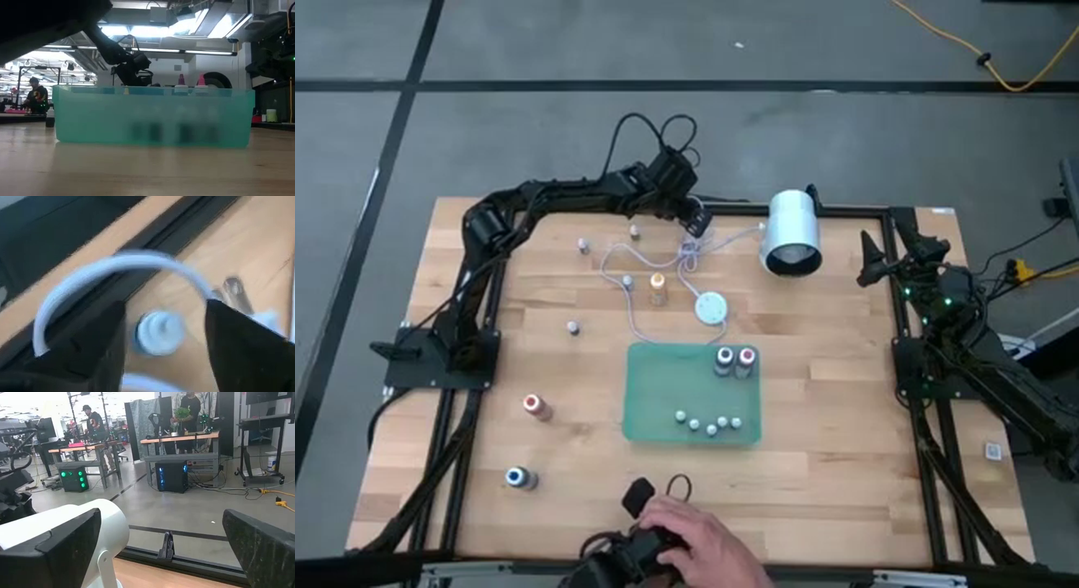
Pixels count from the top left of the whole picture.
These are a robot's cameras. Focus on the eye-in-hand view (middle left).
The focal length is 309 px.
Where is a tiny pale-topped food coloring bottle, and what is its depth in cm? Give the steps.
Location: (159, 332)
Endpoints: (134, 333), (184, 333)
Apparent size = 184 - 134 = 50 px
Actual size ≈ 2.5 cm
Depth = focal length * actual size / apparent size = 309 * 2.5 / 50 = 15.4 cm
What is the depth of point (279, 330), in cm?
16.9
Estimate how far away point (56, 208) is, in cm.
54.6
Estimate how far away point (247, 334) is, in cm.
7.8
